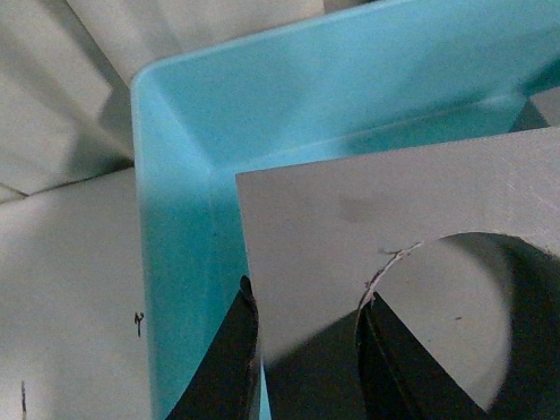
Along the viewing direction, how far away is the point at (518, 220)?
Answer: It's 9.3 cm away.
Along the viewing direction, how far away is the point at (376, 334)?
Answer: It's 8.4 cm away.
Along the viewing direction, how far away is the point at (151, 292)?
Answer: It's 17.2 cm away.
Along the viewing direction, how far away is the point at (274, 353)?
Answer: It's 8.9 cm away.
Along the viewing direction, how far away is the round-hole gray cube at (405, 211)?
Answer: It's 9.2 cm away.
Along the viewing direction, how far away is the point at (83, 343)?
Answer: It's 28.0 cm away.
